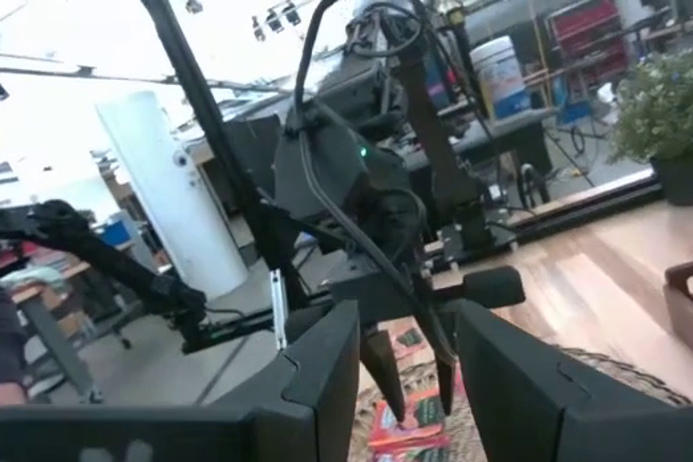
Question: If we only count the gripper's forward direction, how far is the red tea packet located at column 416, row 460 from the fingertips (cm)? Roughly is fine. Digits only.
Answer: 19

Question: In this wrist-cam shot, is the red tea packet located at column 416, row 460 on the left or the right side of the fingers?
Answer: right

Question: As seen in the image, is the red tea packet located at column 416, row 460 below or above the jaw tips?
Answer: below

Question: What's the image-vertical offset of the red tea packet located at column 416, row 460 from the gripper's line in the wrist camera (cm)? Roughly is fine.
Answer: 25 down

